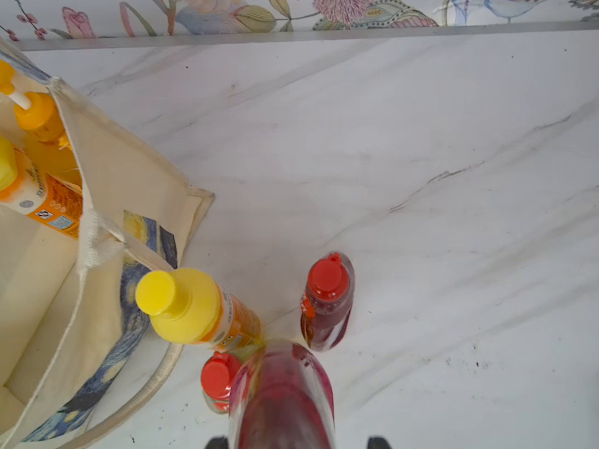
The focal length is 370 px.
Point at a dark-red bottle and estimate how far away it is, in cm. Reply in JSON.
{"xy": [330, 277], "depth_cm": 26.0}
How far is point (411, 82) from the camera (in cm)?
53.3
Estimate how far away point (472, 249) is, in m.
0.46
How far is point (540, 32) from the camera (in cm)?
53.1
